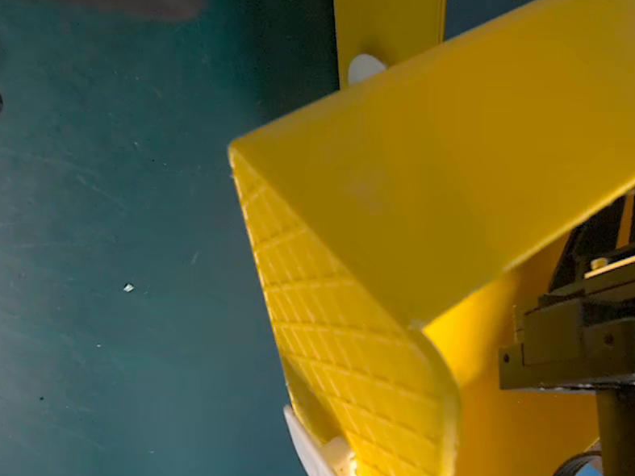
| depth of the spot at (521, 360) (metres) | 0.16 |
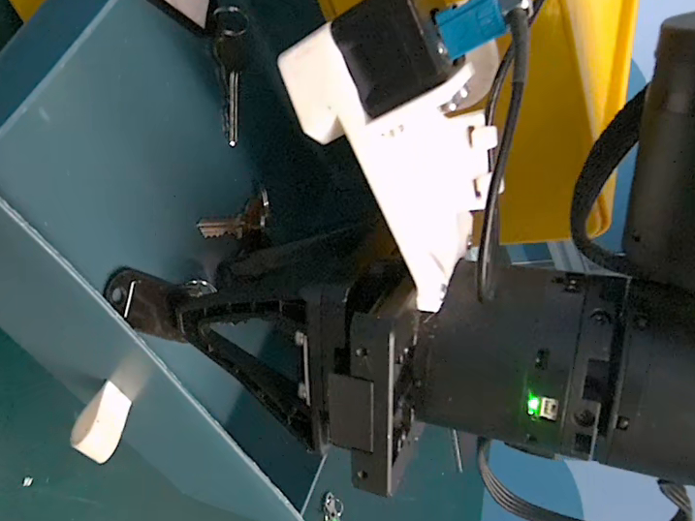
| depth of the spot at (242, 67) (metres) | 0.28 |
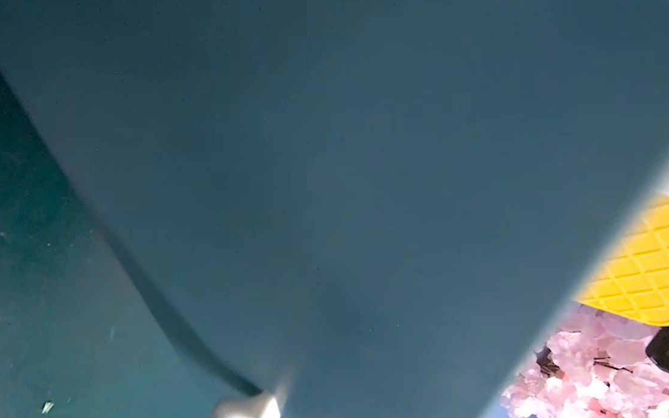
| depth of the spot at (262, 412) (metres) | 0.10 |
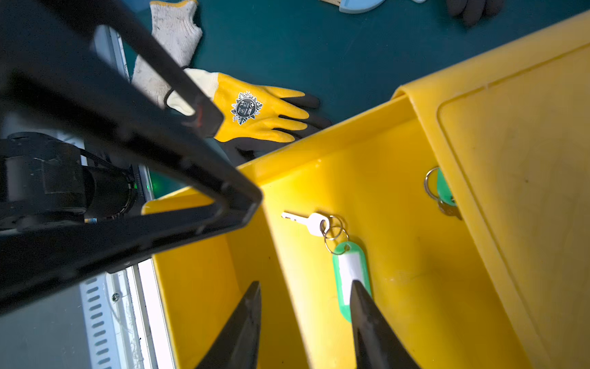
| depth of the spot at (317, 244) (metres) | 0.18 |
